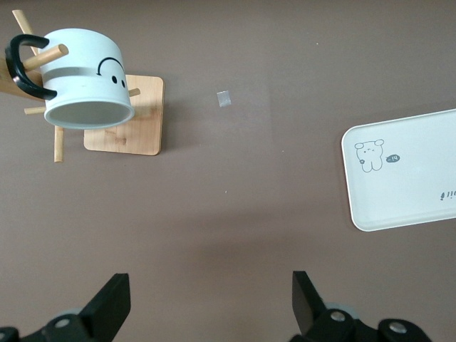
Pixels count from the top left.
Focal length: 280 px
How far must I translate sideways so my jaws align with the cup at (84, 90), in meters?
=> 0.141 left
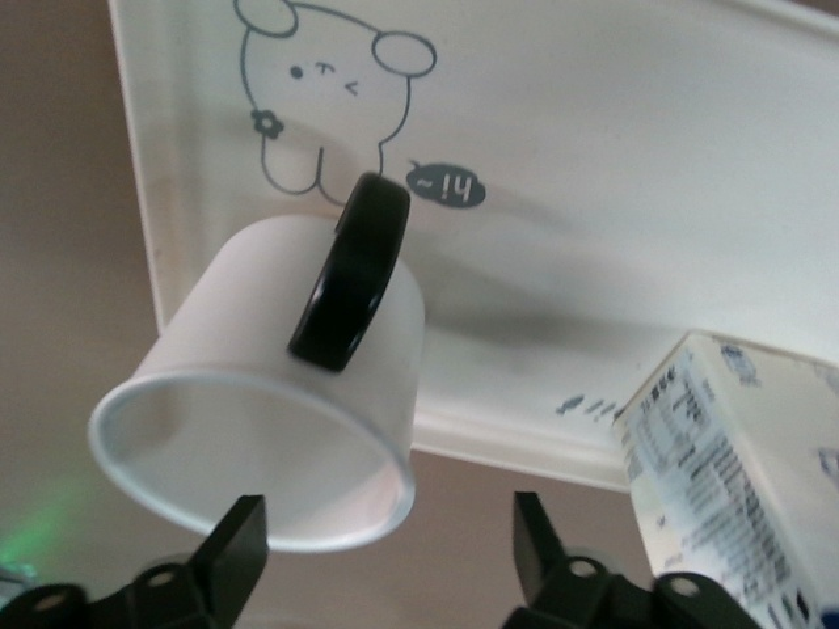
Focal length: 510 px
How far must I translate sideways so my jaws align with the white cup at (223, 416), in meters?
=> 0.069 left
